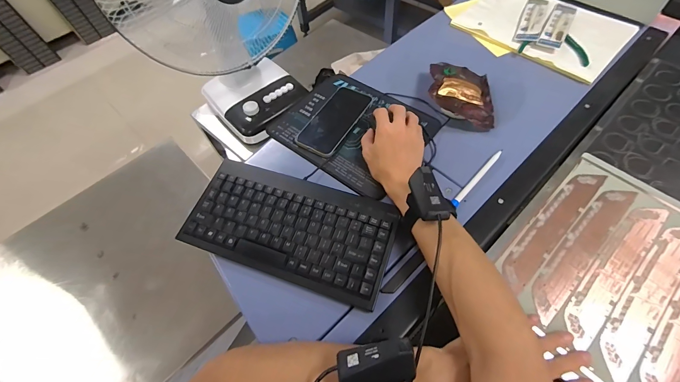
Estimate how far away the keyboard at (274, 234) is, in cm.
43.4
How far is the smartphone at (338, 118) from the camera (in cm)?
54.2
